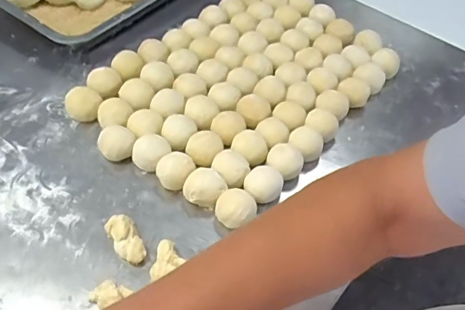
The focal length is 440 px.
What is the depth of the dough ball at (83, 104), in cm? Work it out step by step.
Endpoints: (64, 100), (101, 100)
Actual size ≈ 5.0 cm
Size in the image = 101 - 64 = 37 px
Depth = focal length · actual size / size in the image = 440 · 5.0 / 37 = 59.5 cm
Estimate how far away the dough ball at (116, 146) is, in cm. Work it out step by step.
Endpoints: (115, 124), (115, 163)
Actual size ≈ 4.9 cm
Size in the image = 163 - 124 = 39 px
Depth = focal length · actual size / size in the image = 440 · 4.9 / 39 = 55.3 cm
